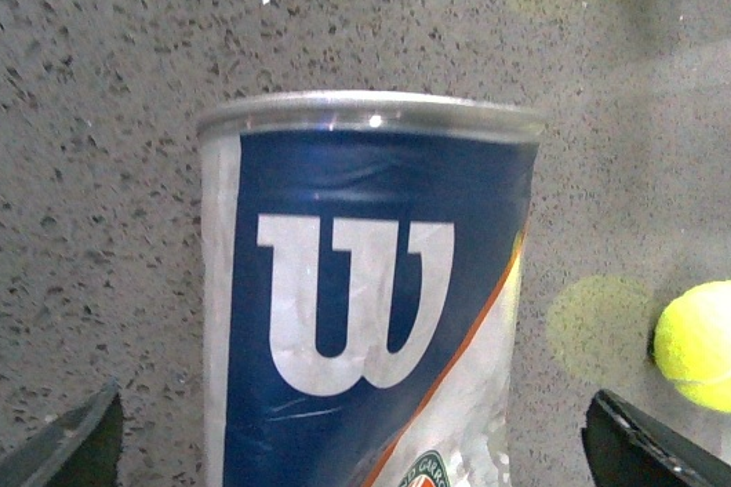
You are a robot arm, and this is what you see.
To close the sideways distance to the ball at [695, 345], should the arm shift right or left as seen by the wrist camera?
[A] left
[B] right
[B]

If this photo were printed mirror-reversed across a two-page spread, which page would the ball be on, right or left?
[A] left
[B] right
[A]

